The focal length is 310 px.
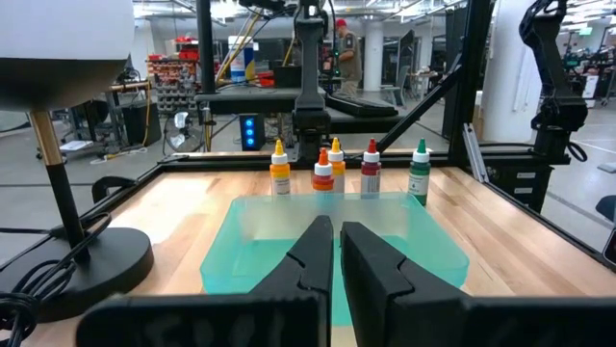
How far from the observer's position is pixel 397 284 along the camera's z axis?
0.063 meters

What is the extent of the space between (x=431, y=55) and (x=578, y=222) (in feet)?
10.456

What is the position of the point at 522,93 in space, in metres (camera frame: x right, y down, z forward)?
(2.349, -0.917, 3.427)

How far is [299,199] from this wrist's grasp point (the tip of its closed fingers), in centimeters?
34.8

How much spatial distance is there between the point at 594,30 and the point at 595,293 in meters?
5.699

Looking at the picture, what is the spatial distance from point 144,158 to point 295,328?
4228 mm

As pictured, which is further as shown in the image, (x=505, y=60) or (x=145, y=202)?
(x=505, y=60)

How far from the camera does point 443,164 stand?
0.799 meters

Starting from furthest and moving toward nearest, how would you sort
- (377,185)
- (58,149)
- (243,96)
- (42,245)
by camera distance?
(243,96) > (377,185) > (42,245) > (58,149)

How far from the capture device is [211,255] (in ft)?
1.115

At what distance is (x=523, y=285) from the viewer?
14.99 inches

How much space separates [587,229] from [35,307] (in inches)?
105.45

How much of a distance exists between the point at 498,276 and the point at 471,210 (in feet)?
0.598

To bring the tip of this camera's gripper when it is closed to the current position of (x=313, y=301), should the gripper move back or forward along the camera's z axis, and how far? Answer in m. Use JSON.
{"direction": "back", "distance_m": 0.073}

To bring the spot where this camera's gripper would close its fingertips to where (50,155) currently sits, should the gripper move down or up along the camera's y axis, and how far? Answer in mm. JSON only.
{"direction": "up", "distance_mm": 42}

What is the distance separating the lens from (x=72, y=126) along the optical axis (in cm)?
412.5

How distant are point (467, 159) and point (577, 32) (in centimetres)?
528.5

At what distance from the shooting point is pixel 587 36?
431.5cm

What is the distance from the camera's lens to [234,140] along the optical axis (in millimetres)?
3650

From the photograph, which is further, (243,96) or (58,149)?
(243,96)

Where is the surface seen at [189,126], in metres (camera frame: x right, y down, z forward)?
(-1.497, -0.614, 3.827)

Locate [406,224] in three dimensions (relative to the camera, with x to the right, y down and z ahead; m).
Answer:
(0.144, 0.071, 0.468)

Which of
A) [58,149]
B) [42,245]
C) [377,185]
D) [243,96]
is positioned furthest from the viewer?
[243,96]

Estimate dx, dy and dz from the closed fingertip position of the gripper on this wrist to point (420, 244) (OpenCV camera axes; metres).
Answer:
(0.139, 0.073, 0.314)

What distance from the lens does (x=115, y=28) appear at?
1.120ft

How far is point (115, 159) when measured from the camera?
3712mm

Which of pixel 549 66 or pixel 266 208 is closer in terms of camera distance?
pixel 266 208
